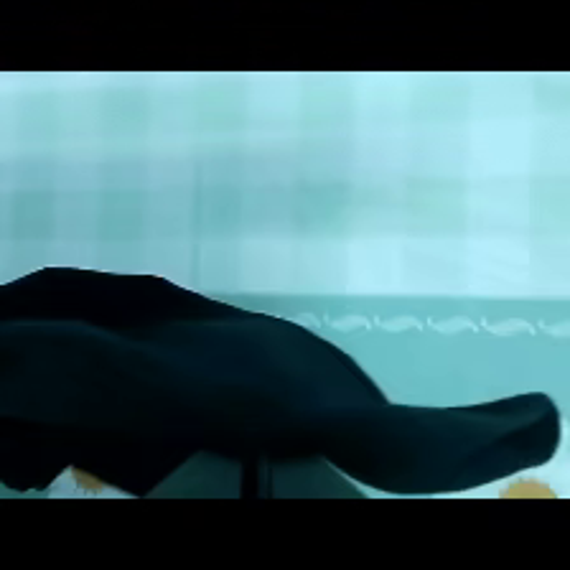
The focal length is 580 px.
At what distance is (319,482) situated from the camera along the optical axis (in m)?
0.138

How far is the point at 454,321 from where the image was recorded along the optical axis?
0.400 meters

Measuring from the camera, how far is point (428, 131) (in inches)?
16.15

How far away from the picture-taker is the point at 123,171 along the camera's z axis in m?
0.464

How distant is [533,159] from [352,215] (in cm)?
12.3

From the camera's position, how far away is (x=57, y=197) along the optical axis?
1.568 feet

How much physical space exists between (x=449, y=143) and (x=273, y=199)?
0.128 meters

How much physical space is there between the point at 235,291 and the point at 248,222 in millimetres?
53

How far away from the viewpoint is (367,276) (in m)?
0.416

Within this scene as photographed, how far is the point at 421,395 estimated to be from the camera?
405 mm

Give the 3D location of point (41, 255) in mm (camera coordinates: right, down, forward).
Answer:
(-169, -50, 480)

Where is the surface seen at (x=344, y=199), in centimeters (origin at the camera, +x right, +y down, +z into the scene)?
(7.0, -8.5, 42.2)

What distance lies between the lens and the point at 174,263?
453mm

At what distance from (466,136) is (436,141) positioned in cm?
2.0

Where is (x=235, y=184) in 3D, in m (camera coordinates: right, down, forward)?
(-0.009, -0.100, 0.442)

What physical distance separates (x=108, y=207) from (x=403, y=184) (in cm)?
22.8

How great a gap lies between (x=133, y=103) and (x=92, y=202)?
85mm

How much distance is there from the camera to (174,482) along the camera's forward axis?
13.8 cm
